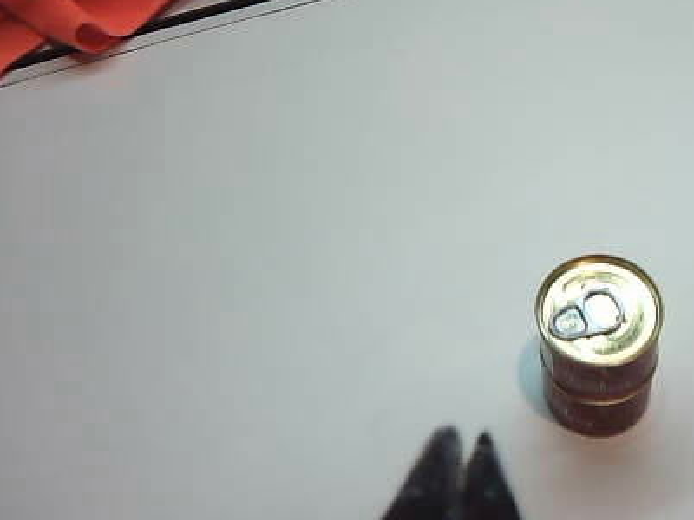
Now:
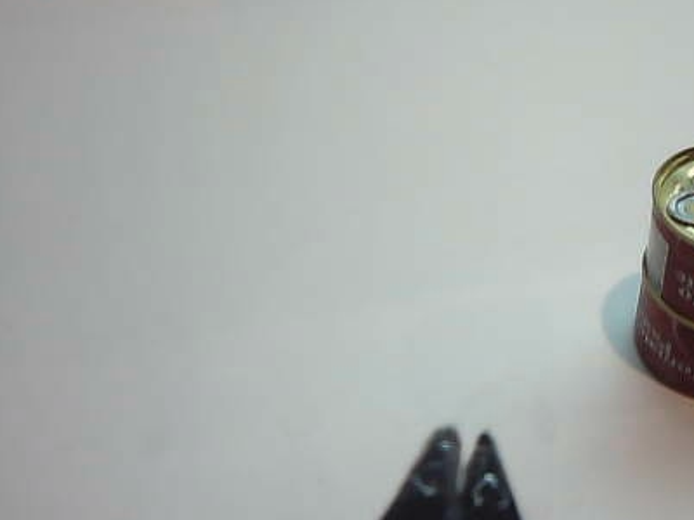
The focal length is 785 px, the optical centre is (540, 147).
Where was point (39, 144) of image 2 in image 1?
[20, 293]
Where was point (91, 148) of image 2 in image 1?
[66, 288]
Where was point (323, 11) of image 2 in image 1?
[238, 94]
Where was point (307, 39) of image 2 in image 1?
[230, 130]
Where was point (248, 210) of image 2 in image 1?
[217, 327]
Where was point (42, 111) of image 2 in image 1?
[12, 257]
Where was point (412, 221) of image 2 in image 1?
[355, 312]
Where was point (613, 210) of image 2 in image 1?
[518, 270]
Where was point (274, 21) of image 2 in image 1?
[195, 114]
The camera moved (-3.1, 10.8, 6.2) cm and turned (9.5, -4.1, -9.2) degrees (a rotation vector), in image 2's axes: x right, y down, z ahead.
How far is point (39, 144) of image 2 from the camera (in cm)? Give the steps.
Match in image 1: (20, 293)
Lens distortion: small
With the camera's turn undone = (20, 293) rotated by (-9.5, 4.1, 9.2) degrees = (54, 341)
Shift in y = 341 − 144 = 197 px
Pixels from centre = 341 − 147 = 194 px
Depth = (focal length × move down − pixels from centre × move ahead) / shift = (785 × 10.8 − 194 × 6.2) / 197 = (8478 − 1202.8) / 197 = 7275.2 / 197 = 36.9 cm
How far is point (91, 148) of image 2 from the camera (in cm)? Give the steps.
Match in image 1: (66, 288)
Lens distortion: small
With the camera's turn undone = (66, 288) rotated by (-9.5, 4.1, 9.2) degrees = (98, 344)
Shift in y = 344 − 148 = 196 px
Pixels from centre = 344 − 147 = 197 px
Depth = (focal length × move down − pixels from centre × move ahead) / shift = (785 × 10.8 − 197 × 6.2) / 196 = (8478 − 1221.4) / 196 = 7256.6 / 196 = 37.0 cm
